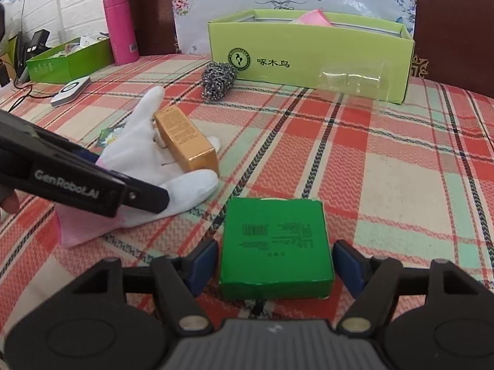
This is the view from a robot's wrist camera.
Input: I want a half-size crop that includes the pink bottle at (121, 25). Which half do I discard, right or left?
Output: Right.
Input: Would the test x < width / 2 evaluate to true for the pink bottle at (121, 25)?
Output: Yes.
